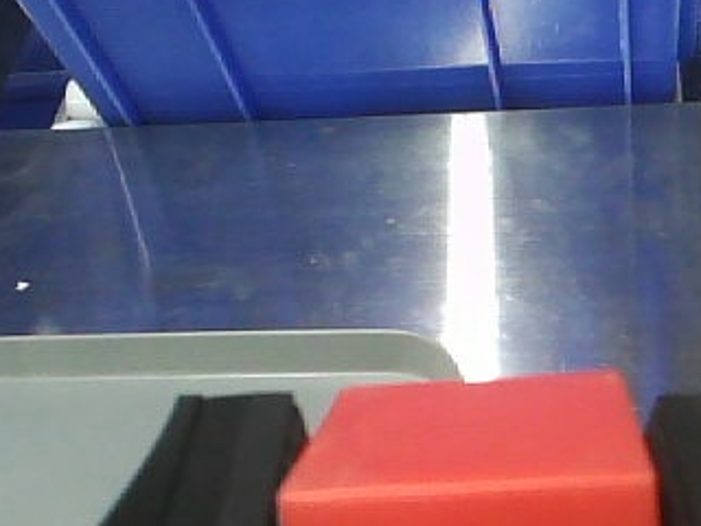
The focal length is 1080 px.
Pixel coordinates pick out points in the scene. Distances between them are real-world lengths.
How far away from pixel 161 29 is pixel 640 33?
23.5cm

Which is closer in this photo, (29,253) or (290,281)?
(290,281)

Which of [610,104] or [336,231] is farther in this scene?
[610,104]

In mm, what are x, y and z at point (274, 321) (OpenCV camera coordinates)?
(-31, 25, 477)

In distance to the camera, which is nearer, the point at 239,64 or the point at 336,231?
the point at 336,231

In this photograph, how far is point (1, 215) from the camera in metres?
0.56

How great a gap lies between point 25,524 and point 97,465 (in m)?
0.03

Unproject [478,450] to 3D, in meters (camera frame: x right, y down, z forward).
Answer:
(0.012, 0.017, 0.101)

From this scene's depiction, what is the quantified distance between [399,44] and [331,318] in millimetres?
148

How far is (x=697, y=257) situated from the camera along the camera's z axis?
450 millimetres

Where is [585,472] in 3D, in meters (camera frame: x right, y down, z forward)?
(0.021, 0.018, 0.095)

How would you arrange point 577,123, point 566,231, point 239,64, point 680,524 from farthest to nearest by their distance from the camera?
point 239,64 > point 577,123 > point 566,231 > point 680,524

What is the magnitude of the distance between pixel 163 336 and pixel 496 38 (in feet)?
0.69

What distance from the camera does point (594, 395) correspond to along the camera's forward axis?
0.372ft

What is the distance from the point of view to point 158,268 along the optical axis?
51.4cm

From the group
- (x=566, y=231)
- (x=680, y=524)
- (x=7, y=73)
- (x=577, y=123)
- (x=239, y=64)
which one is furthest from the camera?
(x=7, y=73)

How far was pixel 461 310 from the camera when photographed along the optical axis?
45.8cm

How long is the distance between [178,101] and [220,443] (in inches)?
19.68

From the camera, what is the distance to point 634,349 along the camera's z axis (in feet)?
1.40

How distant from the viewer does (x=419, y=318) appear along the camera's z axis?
0.46 m

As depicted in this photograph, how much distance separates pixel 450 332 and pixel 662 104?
0.17 metres

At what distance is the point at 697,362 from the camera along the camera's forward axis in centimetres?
41.5

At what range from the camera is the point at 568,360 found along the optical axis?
42.9 cm
